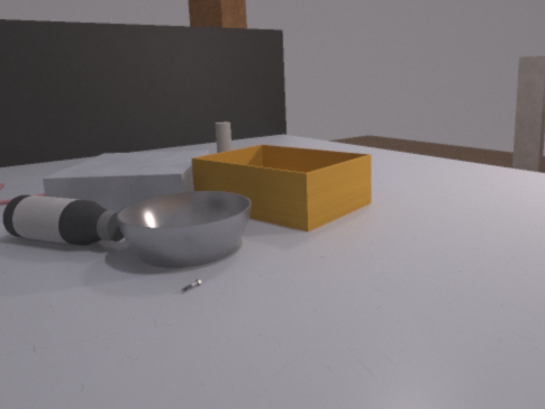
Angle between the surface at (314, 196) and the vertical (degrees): 0 degrees
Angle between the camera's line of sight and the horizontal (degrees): 16 degrees
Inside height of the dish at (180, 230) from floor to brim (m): 0.036 metres
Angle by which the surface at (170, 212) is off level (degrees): 69 degrees
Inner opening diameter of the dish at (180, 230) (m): 0.124 metres
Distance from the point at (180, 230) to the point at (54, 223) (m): 0.162 metres
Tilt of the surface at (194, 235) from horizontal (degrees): 77 degrees
